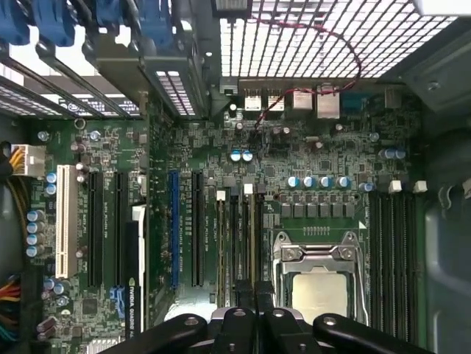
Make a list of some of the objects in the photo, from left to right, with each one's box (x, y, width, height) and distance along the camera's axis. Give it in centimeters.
- white power connector: [11, 145, 35, 33]; 21.4 cm
- green computer motherboard: [24, 94, 402, 260]; 22.3 cm
- blue plastic clip: [32, 0, 43, 47]; 11.5 cm
- blue plastic clip: [110, 286, 15, 33]; 22.0 cm
- blue plastic clip: [138, 0, 35, 49]; 11.2 cm

